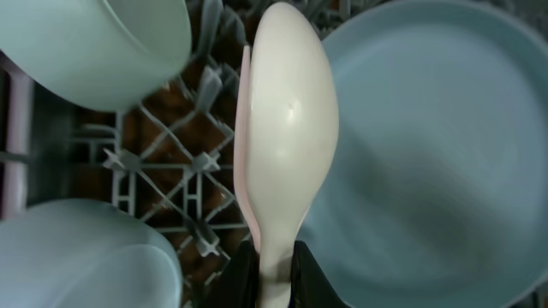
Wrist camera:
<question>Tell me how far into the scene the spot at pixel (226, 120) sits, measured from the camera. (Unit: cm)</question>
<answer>Roughly 25.4 centimeters</answer>
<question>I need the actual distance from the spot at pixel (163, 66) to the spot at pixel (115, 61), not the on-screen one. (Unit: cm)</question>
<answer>Roughly 3.1 centimeters</answer>
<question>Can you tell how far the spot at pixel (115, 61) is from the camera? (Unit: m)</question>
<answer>Roughly 0.140 meters</answer>
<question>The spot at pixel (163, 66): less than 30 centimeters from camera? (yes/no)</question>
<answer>Yes</answer>
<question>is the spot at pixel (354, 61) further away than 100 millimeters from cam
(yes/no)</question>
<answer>Yes</answer>
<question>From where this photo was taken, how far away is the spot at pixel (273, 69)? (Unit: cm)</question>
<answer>Roughly 7.6 centimeters</answer>
